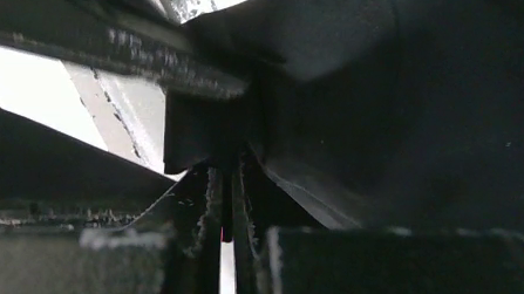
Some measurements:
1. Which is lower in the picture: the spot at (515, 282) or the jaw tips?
The spot at (515, 282).
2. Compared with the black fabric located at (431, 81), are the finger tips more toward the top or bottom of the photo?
Bottom.
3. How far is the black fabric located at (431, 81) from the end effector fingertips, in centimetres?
Approximately 7.0 cm.
